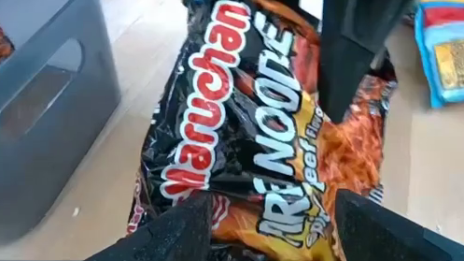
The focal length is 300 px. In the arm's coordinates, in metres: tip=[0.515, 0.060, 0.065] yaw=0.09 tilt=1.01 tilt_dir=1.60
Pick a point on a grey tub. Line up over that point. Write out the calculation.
Grey tub: at (18, 116)
Going straight down, the gripper lands at: (271, 202)
Error right in the image ≈ -0.103 m
Error up in the image ≈ 0.032 m
Image right, in the arm's axes = (cos(yaw), sin(yaw)) = (cos(0.09), sin(0.09)) = (0.996, 0.090)
Image up, in the arm's axes = (-sin(yaw), cos(yaw)) = (-0.090, 0.996)
Move = error right * image right + error up * image up = -0.103 * (0.996, 0.090) + 0.032 * (-0.090, 0.996) = (-0.105, 0.023) m
Target = tip + move = (0.515, 0.060) + (-0.105, 0.023) = (0.410, 0.083) m
Distance to move = sqrt((-0.105)^2 + 0.023^2) = 0.107 m
Lined up before moving (within 0.02 m)? 0.107 >= 0.02, so no
